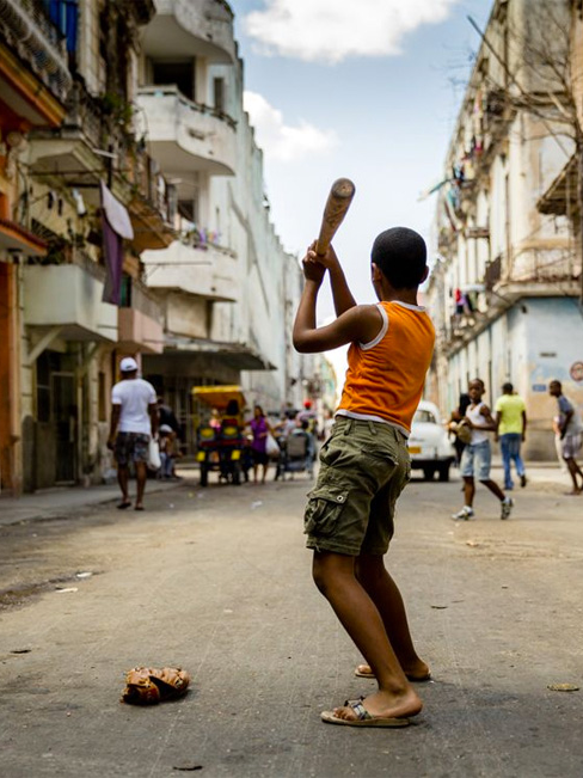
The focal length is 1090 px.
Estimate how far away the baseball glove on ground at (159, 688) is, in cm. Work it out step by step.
Edge pixels: (123, 686), (190, 686)
True span ≈ 22.8 cm
Apparent span = 190 - 123 = 67 px
Depth = focal length · true span / apparent span = 1090 · 22.8 / 67 = 370.9 cm
